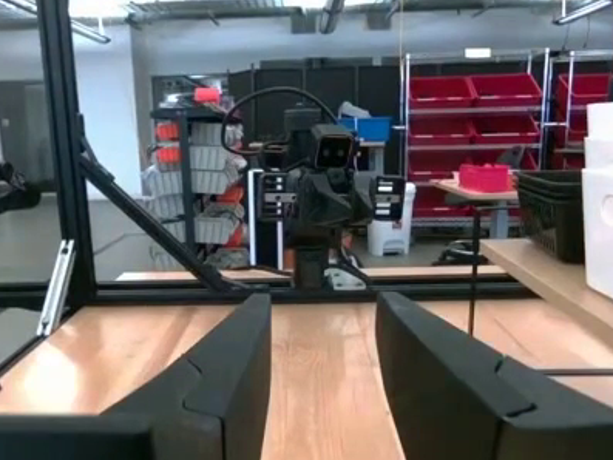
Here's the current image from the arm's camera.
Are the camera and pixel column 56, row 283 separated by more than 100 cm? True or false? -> False
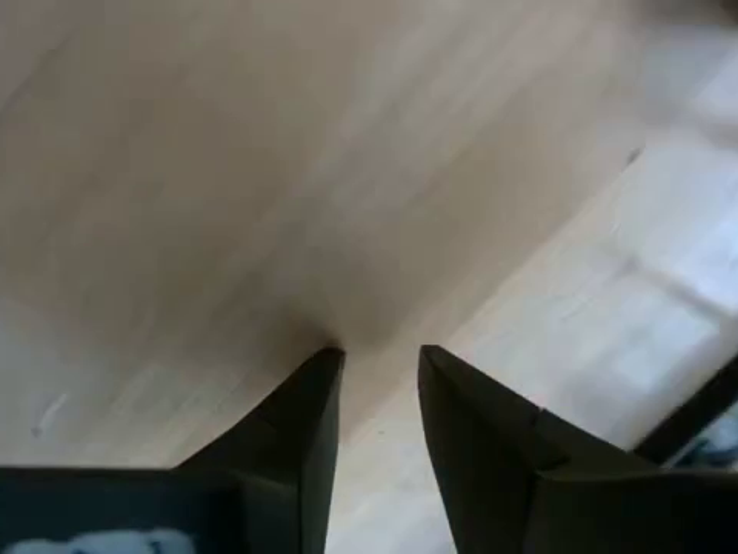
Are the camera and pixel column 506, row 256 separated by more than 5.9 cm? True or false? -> True
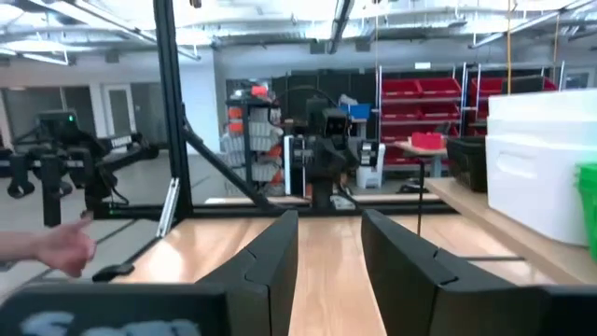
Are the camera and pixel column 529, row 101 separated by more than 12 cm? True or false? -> True
